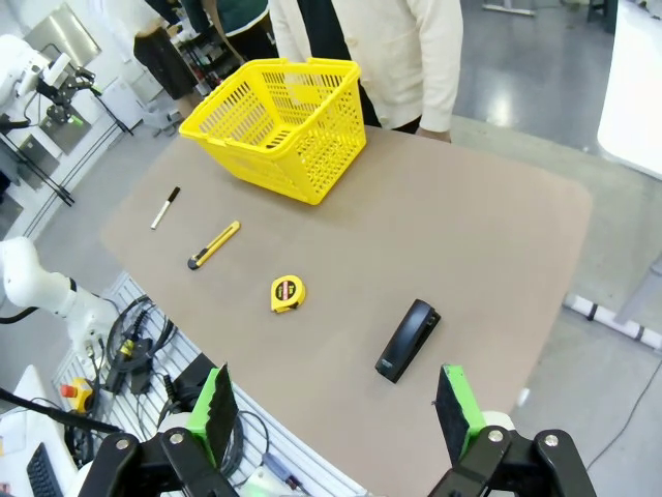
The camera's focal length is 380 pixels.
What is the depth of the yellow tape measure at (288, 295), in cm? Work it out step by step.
True span: about 6.2 cm
Edge pixels: (288, 275), (288, 311)
Span in pixels = 311 - 275 = 36 px
Depth = focal length * true span / span in pixels = 380 * 6.2 / 36 = 65.4 cm
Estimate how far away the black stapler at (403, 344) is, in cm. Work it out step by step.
True span: about 11.5 cm
Edge pixels: (383, 376), (430, 306)
Span in pixels = sqrt((430 - 383)^2 + (376 - 306)^2) = 84 px
Depth = focal length * true span / span in pixels = 380 * 11.5 / 84 = 52.0 cm
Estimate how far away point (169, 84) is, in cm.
214.1
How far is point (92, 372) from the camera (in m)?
0.896
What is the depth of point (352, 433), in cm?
48.8
